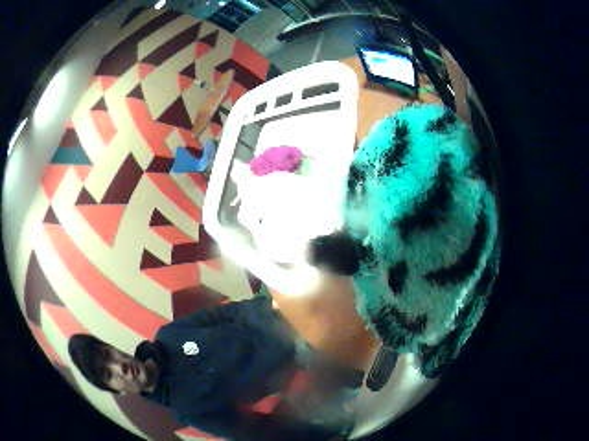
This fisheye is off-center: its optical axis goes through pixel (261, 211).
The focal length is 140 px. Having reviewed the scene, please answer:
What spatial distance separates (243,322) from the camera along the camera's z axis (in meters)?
0.454

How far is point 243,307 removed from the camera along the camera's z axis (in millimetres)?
513

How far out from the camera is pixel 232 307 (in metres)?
0.512

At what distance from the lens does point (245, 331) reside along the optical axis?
414mm

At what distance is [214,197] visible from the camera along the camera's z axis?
14.18 inches

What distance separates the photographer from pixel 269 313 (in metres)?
0.486

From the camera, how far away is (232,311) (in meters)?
0.497

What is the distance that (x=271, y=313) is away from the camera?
0.486 m

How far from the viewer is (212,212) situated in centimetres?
35.8
